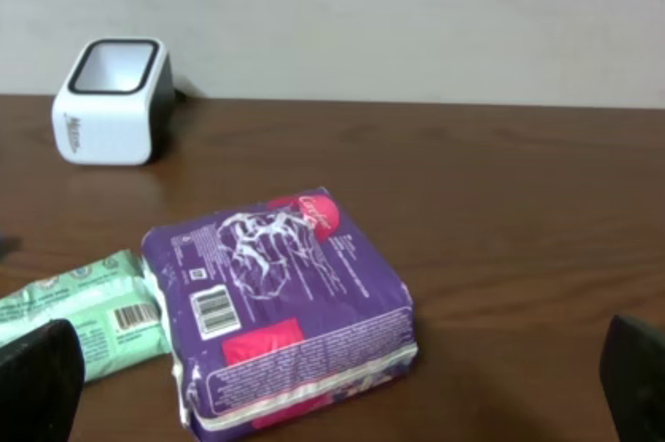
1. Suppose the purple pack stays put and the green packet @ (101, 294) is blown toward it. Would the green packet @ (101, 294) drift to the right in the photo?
yes
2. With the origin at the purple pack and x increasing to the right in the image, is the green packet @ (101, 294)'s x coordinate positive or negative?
negative
